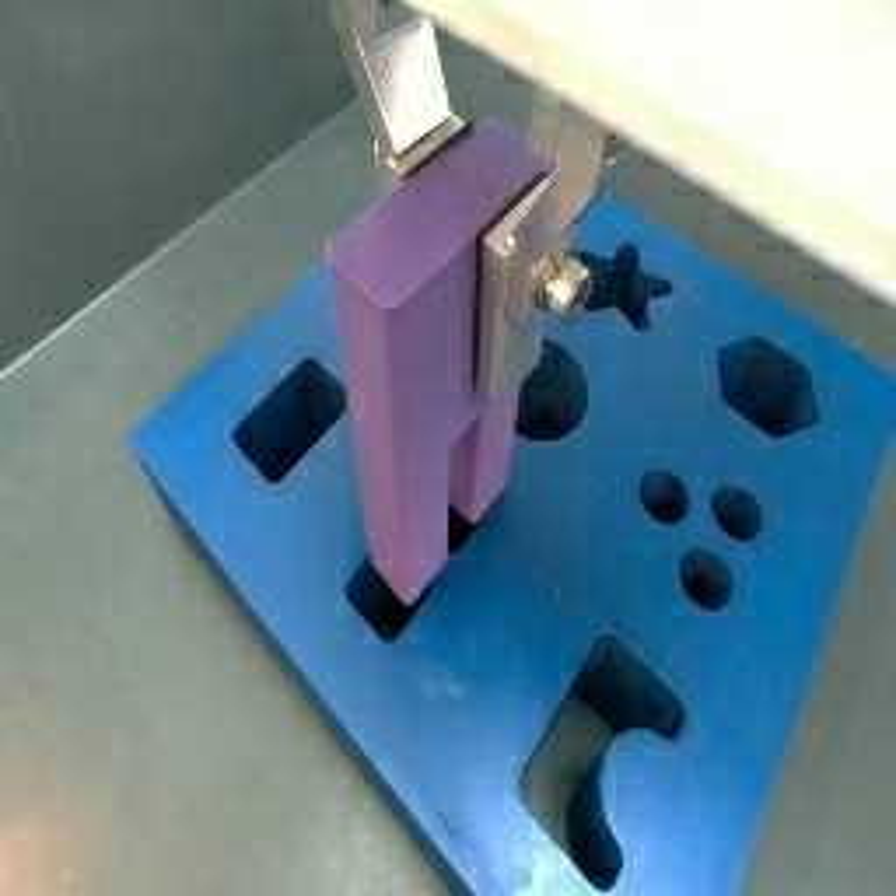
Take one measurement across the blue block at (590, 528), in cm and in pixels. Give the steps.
True span ≈ 23.7 cm
Opposite edges: (333, 721), (838, 344)
Apparent span = sqrt((838 - 333)^2 + (721 - 344)^2) = 630 px
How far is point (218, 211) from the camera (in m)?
0.353
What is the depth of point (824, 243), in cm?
6.4
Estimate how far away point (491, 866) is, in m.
0.148
